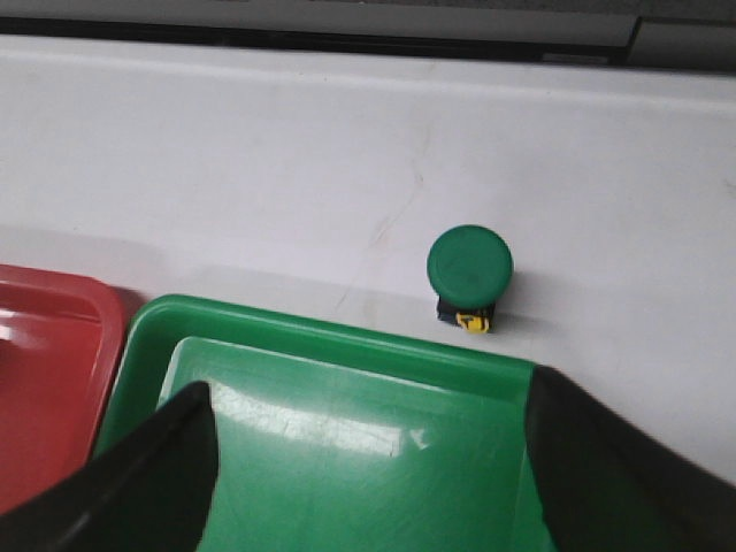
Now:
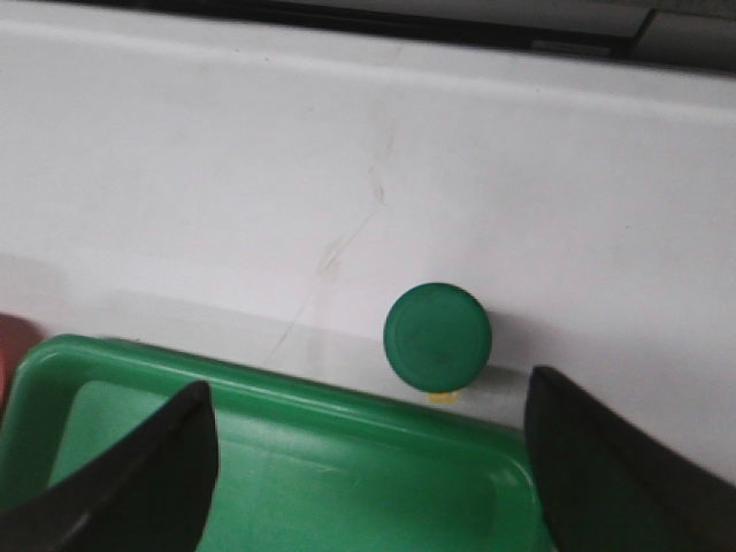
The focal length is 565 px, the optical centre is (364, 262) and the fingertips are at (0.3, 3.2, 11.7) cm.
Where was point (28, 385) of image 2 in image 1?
[141, 336]
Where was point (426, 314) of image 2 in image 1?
[460, 245]
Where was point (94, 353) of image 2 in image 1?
[194, 308]
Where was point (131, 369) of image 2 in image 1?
[223, 319]
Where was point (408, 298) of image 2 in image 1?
[445, 238]
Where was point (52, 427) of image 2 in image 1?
[157, 373]
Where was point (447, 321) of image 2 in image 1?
[476, 250]
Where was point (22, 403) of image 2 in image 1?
[136, 350]
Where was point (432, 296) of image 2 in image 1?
[464, 232]
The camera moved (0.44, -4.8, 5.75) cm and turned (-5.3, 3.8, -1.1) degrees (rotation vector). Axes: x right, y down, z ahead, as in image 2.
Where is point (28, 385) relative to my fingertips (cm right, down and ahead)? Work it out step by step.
Same point in image 1: (141, 336)
Lens distortion: small
Corrected for the turn = (141, 336) rotated by (5.3, -3.8, 1.1) degrees = (97, 280)
Disparity in y = 280 - 385 = -105 px
Pixels from centre = 280 - 262 = 18 px
Depth = (focal length * move down - pixels from centre * move ahead) / disparity = (565 * (-4.8) - 18 * 5.75) / (-105) = (-2712 - 103.5) / (-105) = -2815.5 / (-105) = 26.8 cm
Right of the camera = (x - centre x) * depth / focal length = (28 - 364) * 26.8 / 565 = -15.9 cm
Down from the camera = (y - centre y) * depth / focal length = (385 - 262) * 26.8 / 565 = 5.8 cm
From the fingertips = (right, down, depth) - fingertips = (-15.9, 5.8, 26.8) - (0.3, 3.2, 11.7) = (-16.2, 2.6, 15.1) cm
Between the fingers? no
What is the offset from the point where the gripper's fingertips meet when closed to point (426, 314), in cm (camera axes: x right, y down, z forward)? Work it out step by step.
Same point in image 1: (460, 245)
Lens distortion: small
Corrected for the turn = (460, 245) rotated by (5.3, -3.8, 1.1) degrees = (423, 194)
Disparity in y = 194 - 314 = -120 px
Pixels from centre = 194 - 262 = -68 px
Depth = (focal length * move down - pixels from centre * move ahead) / disparity = (565 * (-4.8) - (-68) * 5.75) / (-120) = (-2712 - (-391)) / (-120) = -2321 / (-120) = 19.3 cm
Right of the camera = (x - centre x) * depth / focal length = (426 - 364) * 19.3 / 565 = 2.1 cm
Down from the camera = (y - centre y) * depth / focal length = (314 - 262) * 19.3 / 565 = 1.8 cm
From the fingertips = (right, down, depth) - fingertips = (2.1, 1.8, 19.3) - (0.3, 3.2, 11.7) = (1.8, -1.4, 7.6) cm
Between the fingers? no
